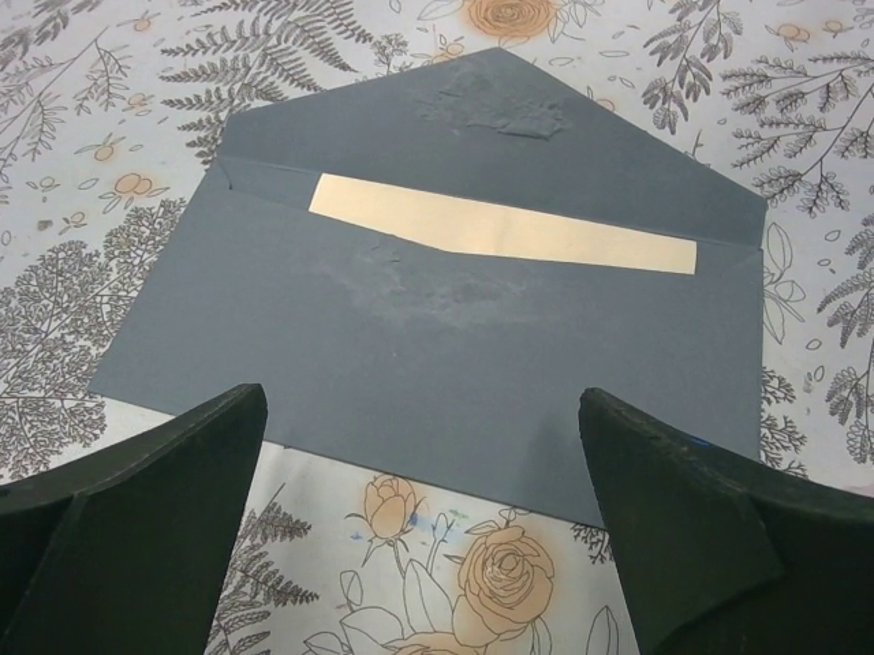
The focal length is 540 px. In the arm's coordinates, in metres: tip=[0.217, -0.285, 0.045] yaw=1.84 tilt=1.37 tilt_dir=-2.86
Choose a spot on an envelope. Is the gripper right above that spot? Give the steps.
Envelope: pixel (424, 344)
Going straight down, the gripper lands at: (426, 426)
Gap right in the picture ~ 0.000 m
Gap up in the picture ~ 0.029 m
Picture right, in the arm's axes = (cos(yaw), sin(yaw)) = (cos(1.84), sin(1.84)) = (-0.266, 0.964)
Picture up, in the arm's axes = (-sin(yaw), cos(yaw)) = (-0.964, -0.266)
Move = gap right * picture right + gap up * picture up = 0.000 * (-0.266, 0.964) + 0.029 * (-0.964, -0.266) = (-0.028, -0.008) m
Goal = tip + move = (0.217, -0.285) + (-0.028, -0.008) = (0.189, -0.293) m
Length of the move = sqrt((-0.028)**2 + (-0.008)**2) = 0.029 m
Lined up (within 0.02 m)? 0.029 >= 0.02, so no
